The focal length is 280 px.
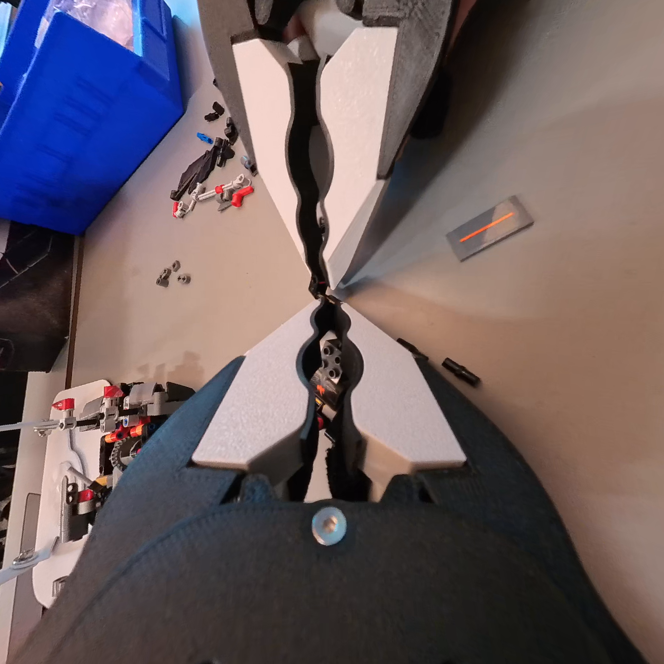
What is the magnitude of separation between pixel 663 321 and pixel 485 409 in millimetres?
66

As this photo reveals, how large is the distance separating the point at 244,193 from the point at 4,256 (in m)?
0.365

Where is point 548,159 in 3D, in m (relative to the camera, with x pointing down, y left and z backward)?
(-0.076, -0.096, -0.123)

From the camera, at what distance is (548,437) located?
0.360 feet

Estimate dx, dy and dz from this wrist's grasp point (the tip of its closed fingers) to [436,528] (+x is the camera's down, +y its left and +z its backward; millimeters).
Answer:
(50, -18, 103)

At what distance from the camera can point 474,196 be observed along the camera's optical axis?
0.449 ft

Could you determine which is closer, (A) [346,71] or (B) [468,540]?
(B) [468,540]

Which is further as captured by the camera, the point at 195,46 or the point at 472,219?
the point at 195,46

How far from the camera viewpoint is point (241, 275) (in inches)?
8.55

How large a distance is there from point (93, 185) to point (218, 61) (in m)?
0.356

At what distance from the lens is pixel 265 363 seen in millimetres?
92

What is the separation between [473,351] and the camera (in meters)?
0.127

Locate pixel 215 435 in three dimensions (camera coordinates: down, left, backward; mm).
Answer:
(26, 29, -69)

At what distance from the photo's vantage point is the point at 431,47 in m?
0.080

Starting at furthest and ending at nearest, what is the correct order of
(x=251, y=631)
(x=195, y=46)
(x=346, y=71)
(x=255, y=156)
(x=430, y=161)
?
(x=195, y=46)
(x=430, y=161)
(x=255, y=156)
(x=346, y=71)
(x=251, y=631)

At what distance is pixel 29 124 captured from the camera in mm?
267

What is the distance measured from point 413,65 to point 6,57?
0.596 metres

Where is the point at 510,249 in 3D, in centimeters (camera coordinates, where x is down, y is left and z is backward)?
(-3.7, -8.0, -12.6)

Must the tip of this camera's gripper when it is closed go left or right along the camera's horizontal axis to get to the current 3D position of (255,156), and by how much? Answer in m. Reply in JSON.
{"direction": "left", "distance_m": 0.034}

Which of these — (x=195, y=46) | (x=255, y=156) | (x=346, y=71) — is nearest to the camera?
(x=346, y=71)

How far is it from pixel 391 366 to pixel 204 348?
18.5 centimetres

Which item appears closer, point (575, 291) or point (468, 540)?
point (468, 540)

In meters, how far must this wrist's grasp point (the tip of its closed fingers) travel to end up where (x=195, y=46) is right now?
0.376

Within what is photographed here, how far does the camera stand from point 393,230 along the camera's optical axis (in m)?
0.156

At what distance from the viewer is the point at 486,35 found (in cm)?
14.5

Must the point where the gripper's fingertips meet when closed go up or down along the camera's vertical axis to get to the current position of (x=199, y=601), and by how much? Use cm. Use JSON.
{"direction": "down", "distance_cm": 5.5}

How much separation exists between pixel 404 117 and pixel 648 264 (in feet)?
0.340
